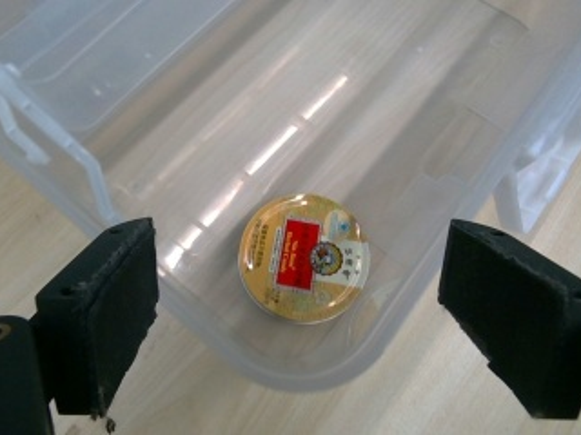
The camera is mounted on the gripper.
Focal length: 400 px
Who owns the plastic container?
Can't tell from the photo

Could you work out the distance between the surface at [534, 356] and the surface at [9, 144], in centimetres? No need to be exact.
About 30 cm

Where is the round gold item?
The round gold tin is inside the clear plastic box.

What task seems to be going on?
Picking or placing a small item

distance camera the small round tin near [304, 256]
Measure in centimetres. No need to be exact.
About 21 cm

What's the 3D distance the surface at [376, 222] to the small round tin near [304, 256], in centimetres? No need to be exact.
About 6 cm

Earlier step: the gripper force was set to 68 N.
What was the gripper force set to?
68 N

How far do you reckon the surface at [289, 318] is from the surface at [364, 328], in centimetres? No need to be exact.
About 5 cm

